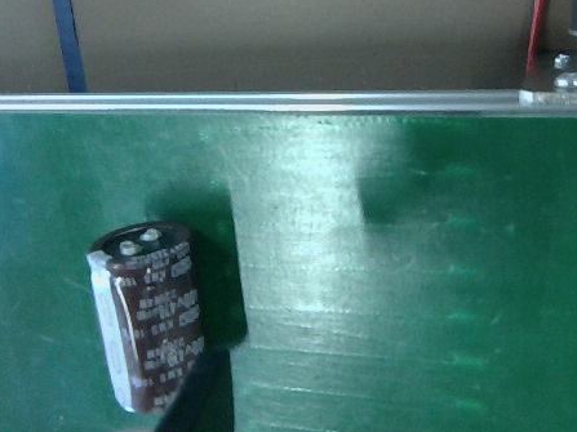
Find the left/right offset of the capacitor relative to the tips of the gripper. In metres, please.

Left by 0.077 metres

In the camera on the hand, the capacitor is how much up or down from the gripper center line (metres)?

Up by 0.011 metres

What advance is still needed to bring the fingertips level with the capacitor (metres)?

About 0.019 metres

